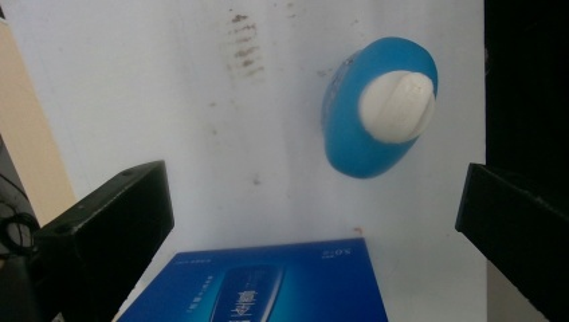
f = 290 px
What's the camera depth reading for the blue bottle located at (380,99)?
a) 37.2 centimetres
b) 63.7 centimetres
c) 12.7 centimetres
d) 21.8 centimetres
c
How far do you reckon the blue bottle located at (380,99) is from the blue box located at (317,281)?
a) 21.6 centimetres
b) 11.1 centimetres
a
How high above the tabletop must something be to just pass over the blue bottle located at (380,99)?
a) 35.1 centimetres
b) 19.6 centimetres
b
